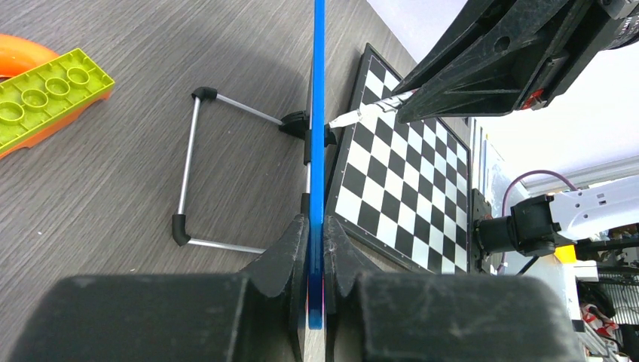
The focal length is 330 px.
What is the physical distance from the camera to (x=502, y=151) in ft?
2.766

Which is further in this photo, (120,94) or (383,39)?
(383,39)

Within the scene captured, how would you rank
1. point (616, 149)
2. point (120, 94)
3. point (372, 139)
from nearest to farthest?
1. point (120, 94)
2. point (372, 139)
3. point (616, 149)

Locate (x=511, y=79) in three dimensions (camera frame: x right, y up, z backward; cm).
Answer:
(12.4, 6.7, -20.8)

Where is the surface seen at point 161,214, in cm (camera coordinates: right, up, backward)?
(-13.0, -2.6, -26.7)

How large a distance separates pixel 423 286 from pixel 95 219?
268 millimetres

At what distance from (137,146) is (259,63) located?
0.584ft

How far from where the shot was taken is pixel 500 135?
31.74 inches

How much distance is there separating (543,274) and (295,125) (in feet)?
2.521

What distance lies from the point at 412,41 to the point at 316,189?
2.042 feet

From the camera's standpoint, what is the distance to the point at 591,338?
81.0 cm

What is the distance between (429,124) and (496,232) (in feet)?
0.728

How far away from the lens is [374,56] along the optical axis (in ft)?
1.726

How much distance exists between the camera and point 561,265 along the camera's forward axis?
35.59 inches

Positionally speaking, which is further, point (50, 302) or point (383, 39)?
point (383, 39)

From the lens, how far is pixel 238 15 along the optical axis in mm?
383

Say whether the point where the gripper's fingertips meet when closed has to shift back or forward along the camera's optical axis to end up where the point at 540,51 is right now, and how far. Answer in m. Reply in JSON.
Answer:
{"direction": "forward", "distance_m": 0.030}

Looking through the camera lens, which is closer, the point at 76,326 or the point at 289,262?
the point at 76,326

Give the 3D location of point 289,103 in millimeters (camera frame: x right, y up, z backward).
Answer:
(-36, 97, -397)

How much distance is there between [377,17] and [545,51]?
499 millimetres

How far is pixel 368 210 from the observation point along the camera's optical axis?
1.339 ft

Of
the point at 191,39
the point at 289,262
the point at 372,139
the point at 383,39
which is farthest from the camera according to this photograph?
the point at 383,39

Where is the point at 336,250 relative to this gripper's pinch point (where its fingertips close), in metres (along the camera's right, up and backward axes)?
(0.008, -0.002, 0.051)

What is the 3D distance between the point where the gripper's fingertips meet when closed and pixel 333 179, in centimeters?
23.6

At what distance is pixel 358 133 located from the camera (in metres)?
0.438

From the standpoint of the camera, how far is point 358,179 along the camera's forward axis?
1.348 feet

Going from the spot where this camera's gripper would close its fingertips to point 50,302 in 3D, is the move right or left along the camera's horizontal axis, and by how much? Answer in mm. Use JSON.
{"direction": "left", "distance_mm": 26}
